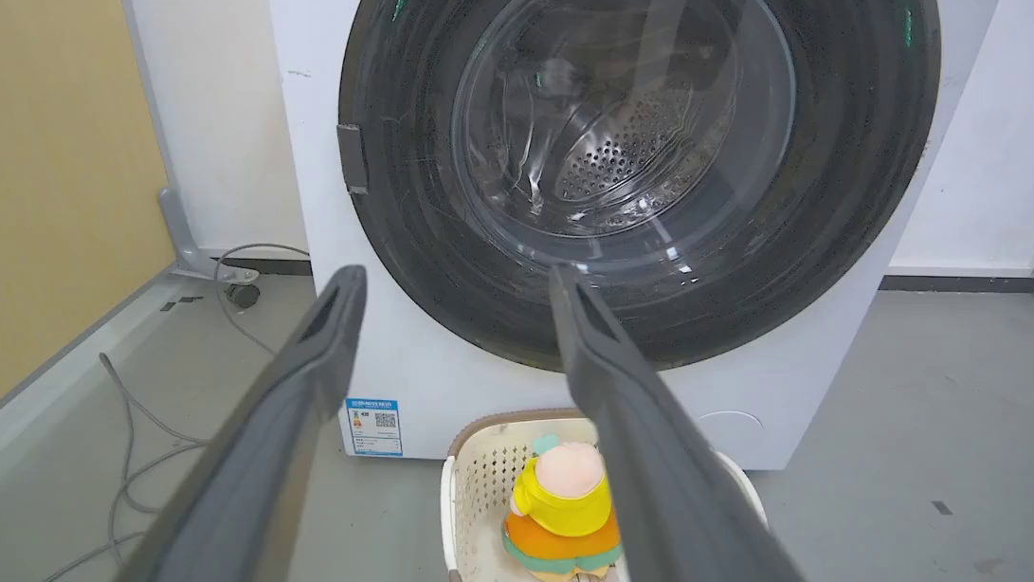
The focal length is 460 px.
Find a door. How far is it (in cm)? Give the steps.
Pixel: (859, 159)
Edge pixels: (340, 146), (924, 146)
Size in the image = 924 - 340 = 584 px
True size: about 48.7 cm
Depth = focal length * true size / size in the image = 460 * 48.7 / 584 = 38.4 cm
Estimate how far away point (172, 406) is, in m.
0.779
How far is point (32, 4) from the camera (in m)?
0.676
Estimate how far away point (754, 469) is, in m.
0.620
